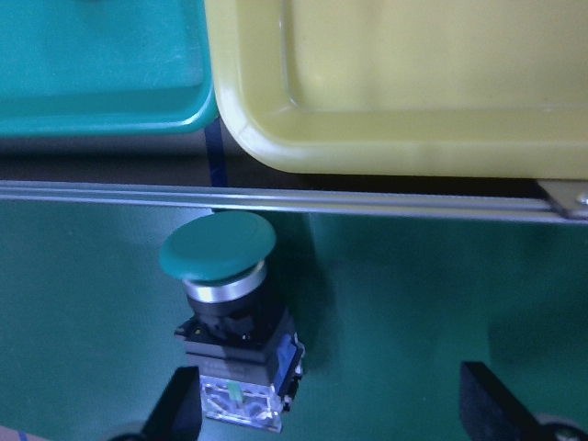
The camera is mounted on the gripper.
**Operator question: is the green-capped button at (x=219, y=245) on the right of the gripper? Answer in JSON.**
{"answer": false}

